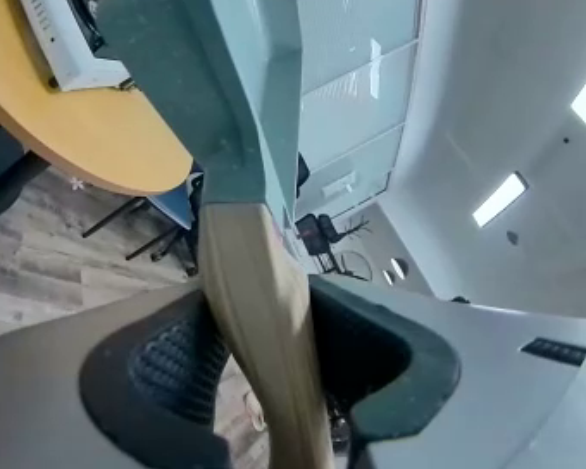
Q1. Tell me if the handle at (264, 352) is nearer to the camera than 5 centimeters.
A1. no

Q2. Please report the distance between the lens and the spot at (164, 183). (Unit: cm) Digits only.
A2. 52.2

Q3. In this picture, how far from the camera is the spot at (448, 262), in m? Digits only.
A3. 3.940

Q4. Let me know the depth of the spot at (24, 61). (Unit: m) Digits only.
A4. 0.189

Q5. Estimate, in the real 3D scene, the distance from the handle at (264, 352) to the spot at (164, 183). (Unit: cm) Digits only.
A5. 52.9

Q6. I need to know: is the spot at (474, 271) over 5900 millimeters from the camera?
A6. no

